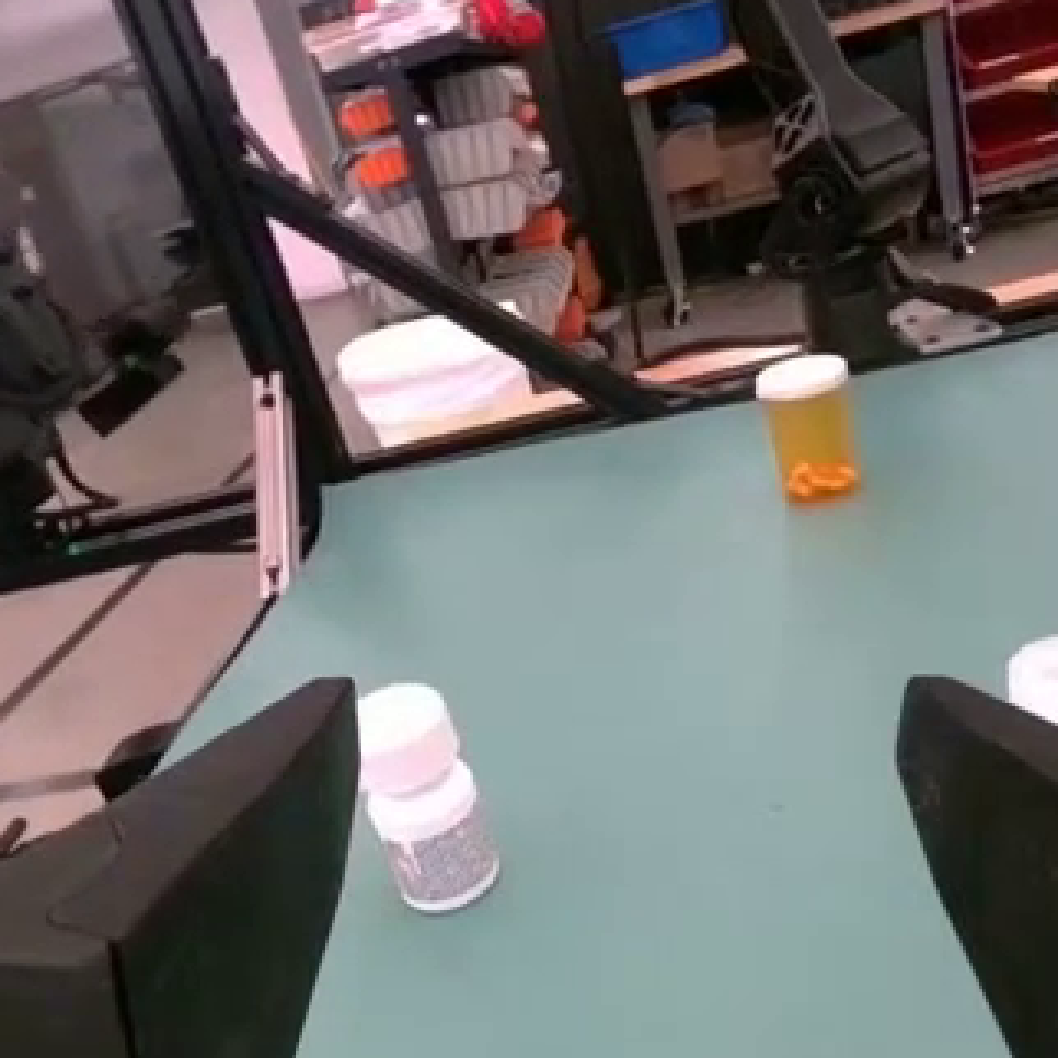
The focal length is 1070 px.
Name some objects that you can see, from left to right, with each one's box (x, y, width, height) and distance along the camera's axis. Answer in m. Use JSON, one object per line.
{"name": "white pill bottle", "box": [358, 683, 141, 230], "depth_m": 0.326}
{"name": "cardboard box", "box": [657, 122, 66, 72], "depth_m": 3.603}

